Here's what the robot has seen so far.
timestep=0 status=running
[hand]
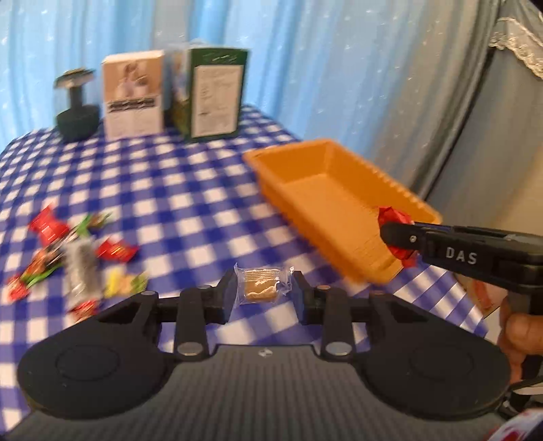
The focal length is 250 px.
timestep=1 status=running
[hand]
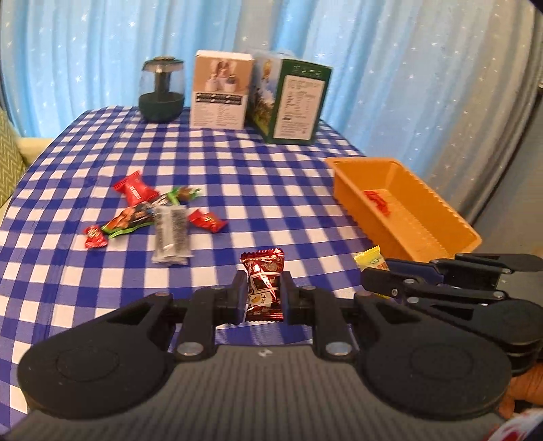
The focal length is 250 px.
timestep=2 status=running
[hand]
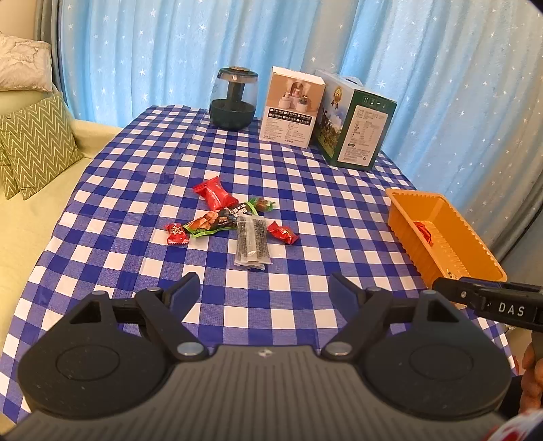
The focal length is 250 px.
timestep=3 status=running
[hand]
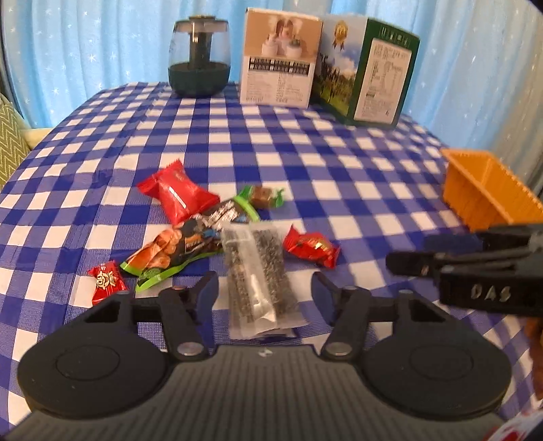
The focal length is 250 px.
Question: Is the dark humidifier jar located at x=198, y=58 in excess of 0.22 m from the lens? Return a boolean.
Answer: true

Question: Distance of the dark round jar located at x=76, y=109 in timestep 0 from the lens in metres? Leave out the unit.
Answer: 0.439

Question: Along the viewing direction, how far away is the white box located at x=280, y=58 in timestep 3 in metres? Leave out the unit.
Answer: 0.387

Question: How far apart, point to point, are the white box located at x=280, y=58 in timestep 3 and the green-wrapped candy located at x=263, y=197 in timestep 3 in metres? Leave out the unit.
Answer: 0.305

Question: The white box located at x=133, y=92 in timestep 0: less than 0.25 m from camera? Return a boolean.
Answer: false

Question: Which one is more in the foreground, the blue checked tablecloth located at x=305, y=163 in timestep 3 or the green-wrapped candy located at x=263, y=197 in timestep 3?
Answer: green-wrapped candy

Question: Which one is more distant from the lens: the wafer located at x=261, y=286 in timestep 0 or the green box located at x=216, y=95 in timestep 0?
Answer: green box

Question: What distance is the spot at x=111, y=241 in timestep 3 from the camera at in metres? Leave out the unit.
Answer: 0.187

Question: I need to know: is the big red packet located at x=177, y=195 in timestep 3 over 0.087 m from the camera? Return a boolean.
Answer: true

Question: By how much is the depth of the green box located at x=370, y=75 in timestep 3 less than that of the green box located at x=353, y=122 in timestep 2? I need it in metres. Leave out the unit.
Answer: 0.184

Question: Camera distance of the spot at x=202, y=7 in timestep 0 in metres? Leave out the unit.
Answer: 0.580

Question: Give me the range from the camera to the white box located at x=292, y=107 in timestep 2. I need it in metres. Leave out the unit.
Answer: 0.587

